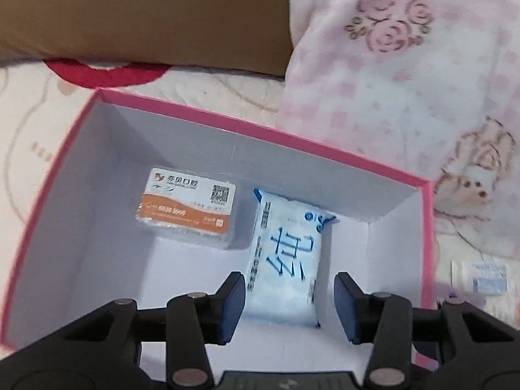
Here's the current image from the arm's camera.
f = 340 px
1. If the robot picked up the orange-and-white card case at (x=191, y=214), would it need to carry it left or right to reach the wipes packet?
right
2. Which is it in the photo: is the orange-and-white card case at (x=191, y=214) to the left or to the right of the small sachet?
left
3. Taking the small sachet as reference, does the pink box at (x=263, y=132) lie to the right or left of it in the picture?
left
